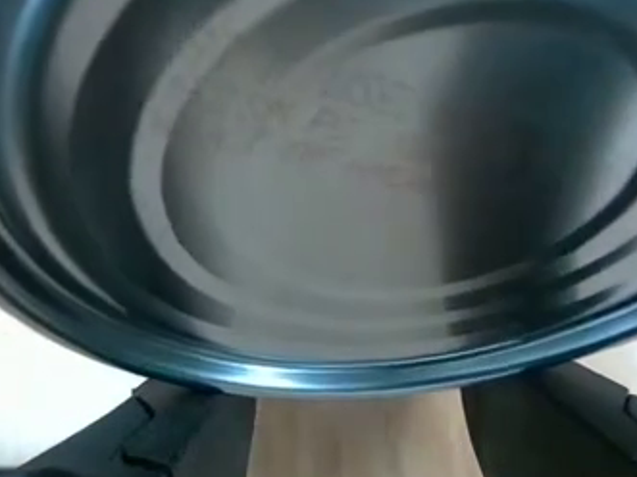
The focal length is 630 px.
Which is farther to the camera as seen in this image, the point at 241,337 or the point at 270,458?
the point at 270,458

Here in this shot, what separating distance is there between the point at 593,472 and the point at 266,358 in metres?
0.038

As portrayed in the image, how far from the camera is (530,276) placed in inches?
2.70

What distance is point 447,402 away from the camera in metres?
0.124

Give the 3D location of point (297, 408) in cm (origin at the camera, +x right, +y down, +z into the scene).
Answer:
(-0.4, 3.3, 12.1)

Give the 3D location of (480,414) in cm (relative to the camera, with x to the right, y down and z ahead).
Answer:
(2.4, 2.7, 9.5)

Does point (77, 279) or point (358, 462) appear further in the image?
point (358, 462)

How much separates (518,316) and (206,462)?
0.128ft

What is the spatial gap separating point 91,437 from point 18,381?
65mm

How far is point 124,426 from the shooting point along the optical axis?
6.6cm

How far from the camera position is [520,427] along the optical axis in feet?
0.268

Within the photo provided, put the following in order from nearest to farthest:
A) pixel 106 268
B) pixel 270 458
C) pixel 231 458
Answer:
pixel 106 268 → pixel 231 458 → pixel 270 458

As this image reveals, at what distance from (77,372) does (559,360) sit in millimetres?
88

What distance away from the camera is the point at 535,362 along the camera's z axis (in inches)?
3.10

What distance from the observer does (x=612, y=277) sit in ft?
0.229

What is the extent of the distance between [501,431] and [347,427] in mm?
40

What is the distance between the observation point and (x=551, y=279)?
0.069 m

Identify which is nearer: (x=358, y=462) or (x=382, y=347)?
(x=382, y=347)

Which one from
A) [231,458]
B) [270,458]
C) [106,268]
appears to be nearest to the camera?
[106,268]

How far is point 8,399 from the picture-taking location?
11.8 centimetres

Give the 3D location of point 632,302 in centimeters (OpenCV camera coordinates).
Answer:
(3.6, 0.7, 7.3)

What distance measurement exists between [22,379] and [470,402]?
0.275 feet

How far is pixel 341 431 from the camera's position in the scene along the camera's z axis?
121 millimetres
